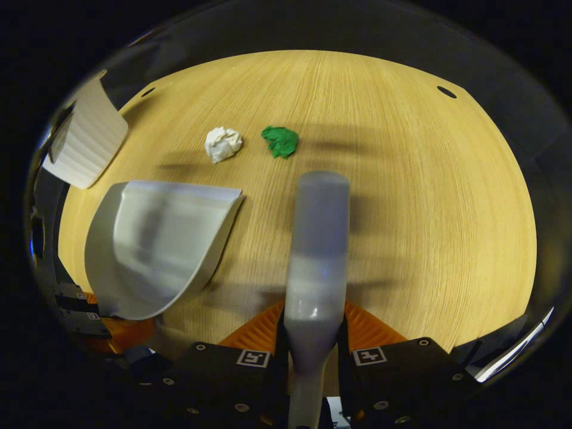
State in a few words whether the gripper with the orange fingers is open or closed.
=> Closed around a grey object
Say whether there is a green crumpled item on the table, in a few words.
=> Yes, there is.
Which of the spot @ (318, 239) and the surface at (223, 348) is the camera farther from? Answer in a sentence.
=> Depth comparison of the spot @ (318, 239) and the surface at (223, 348): the farther is the spot @ (318, 239).
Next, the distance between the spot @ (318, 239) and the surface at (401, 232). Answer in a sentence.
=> The real-world distance between the spot @ (318, 239) and the surface at (401, 232) is approximately 9.7 cm.
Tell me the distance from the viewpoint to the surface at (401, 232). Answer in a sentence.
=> The camera's distance to the surface at (401, 232) comes out to 15.1 cm.
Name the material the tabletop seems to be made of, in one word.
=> Wood
